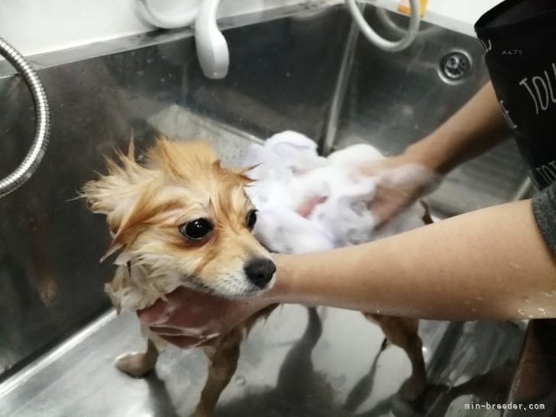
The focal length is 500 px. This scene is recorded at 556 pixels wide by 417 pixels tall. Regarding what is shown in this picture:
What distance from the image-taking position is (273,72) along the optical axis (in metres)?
1.22

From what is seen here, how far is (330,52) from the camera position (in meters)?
1.37

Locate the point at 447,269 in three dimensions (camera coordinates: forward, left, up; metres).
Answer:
(0.57, -0.19, -0.07)

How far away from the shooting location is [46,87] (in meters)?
0.77

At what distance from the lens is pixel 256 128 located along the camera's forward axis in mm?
1234

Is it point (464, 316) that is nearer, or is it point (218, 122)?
point (464, 316)

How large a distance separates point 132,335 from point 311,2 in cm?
93

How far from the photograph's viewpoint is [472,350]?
1072mm

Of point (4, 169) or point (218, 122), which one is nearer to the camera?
point (4, 169)

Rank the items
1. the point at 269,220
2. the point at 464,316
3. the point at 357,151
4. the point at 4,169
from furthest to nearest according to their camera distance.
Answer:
the point at 357,151
the point at 269,220
the point at 4,169
the point at 464,316

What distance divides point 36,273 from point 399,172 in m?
0.75

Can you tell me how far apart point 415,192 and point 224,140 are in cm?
45

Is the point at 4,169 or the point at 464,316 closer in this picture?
the point at 464,316

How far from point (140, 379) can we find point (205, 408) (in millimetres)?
172

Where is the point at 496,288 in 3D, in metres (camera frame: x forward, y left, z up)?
(0.54, -0.24, -0.09)

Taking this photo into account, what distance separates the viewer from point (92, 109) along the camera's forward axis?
85 centimetres

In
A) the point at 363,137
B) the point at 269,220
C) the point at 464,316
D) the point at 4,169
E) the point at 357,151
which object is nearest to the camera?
the point at 464,316

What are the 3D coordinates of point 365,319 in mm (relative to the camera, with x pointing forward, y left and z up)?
(1234, -216, -274)

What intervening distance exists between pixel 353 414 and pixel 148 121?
2.39 ft

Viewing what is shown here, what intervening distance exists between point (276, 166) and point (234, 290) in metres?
0.48

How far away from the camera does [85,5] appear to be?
83 centimetres

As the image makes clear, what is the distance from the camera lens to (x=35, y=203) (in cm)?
83

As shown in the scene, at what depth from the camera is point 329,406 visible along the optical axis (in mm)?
1060
